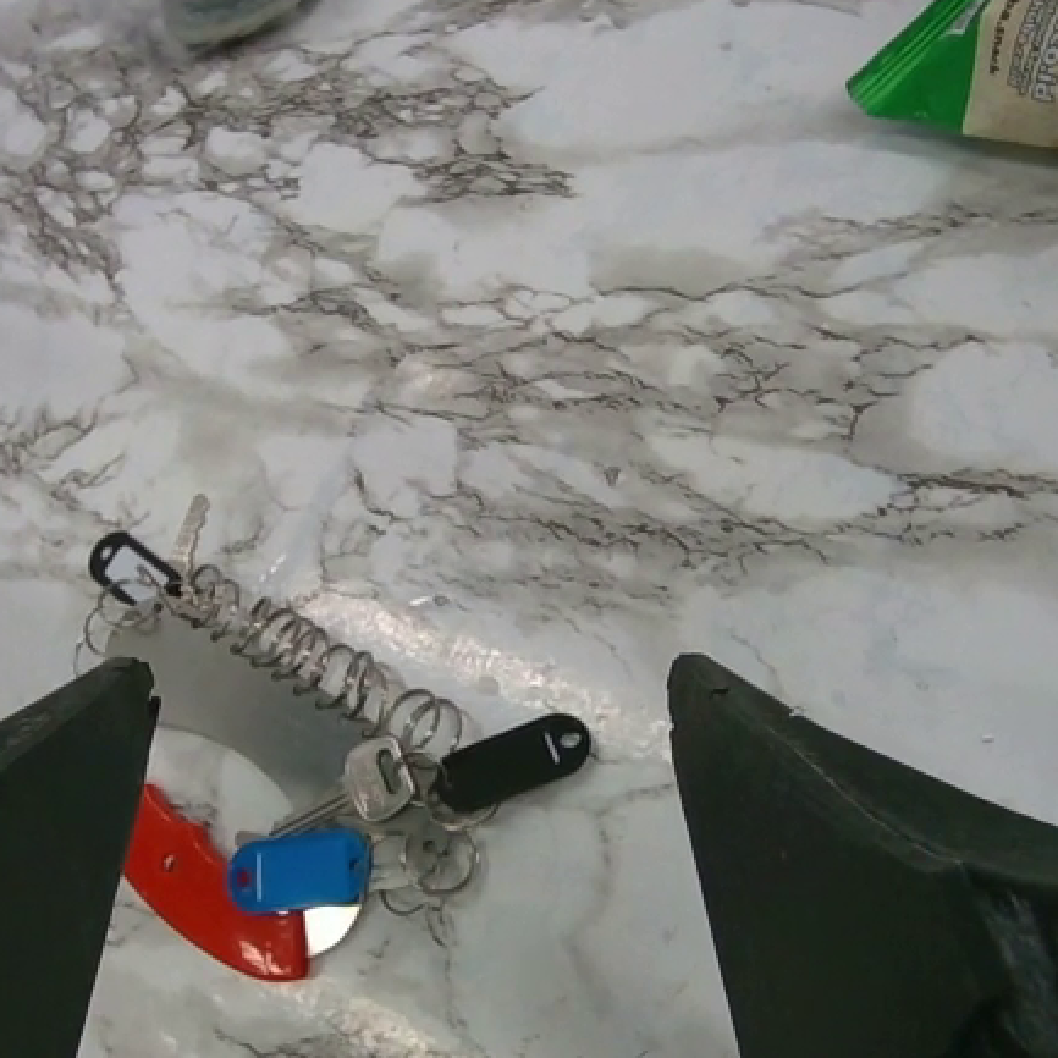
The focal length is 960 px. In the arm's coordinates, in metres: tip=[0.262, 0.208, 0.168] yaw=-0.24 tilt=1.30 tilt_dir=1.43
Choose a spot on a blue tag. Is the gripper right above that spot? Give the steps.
Blue tag: pixel (299, 871)
Where the gripper would land: (592, 818)
Error right in the image ~ -0.089 m
Error up in the image ~ -0.012 m
Image right, in the arm's axes = (cos(yaw), sin(yaw)) = (cos(-0.24), sin(-0.24)) = (0.971, -0.238)
Image up, in the arm's axes = (-sin(yaw), cos(yaw)) = (0.238, 0.971)
Move = error right * image right + error up * image up = -0.089 * (0.971, -0.238) + (-0.012) * (0.238, 0.971) = (-0.089, 0.010) m
Goal = tip + move = (0.262, 0.208) + (-0.089, 0.010) = (0.173, 0.218) m
Length of the move = sqrt((-0.089)**2 + 0.010**2) = 0.090 m
Lined up (within 0.02 m)? 0.090 >= 0.02, so no
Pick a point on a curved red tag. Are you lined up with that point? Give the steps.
Curved red tag: pixel (199, 902)
Where the gripper would land: (592, 818)
Error right in the image ~ -0.128 m
Error up in the image ~ -0.020 m
Image right, in the arm's axes = (cos(yaw), sin(yaw)) = (cos(-0.24), sin(-0.24)) = (0.971, -0.238)
Image up, in the arm's axes = (-sin(yaw), cos(yaw)) = (0.238, 0.971)
Move = error right * image right + error up * image up = -0.128 * (0.971, -0.238) + (-0.020) * (0.238, 0.971) = (-0.129, 0.011) m
Goal = tip + move = (0.262, 0.208) + (-0.129, 0.011) = (0.133, 0.219) m
Length of the move = sqrt((-0.129)**2 + 0.011**2) = 0.129 m
Lined up (within 0.02 m)? 0.129 >= 0.02, so no
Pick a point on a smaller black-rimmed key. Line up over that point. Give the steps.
Smaller black-rimmed key: pixel (123, 565)
Where the gripper would land: (592, 818)
Error right in the image ~ -0.174 m
Error up in the image ~ 0.104 m
Image right, in the arm's axes = (cos(yaw), sin(yaw)) = (cos(-0.24), sin(-0.24)) = (0.971, -0.238)
Image up, in the arm's axes = (-sin(yaw), cos(yaw)) = (0.238, 0.971)
Move = error right * image right + error up * image up = -0.174 * (0.971, -0.238) + 0.104 * (0.238, 0.971) = (-0.144, 0.142) m
Goal = tip + move = (0.262, 0.208) + (-0.144, 0.142) = (0.118, 0.350) m
Length of the move = sqrt((-0.144)**2 + 0.142**2) = 0.202 m
Lined up already (within 0.02 m)? 0.202 >= 0.02, so no
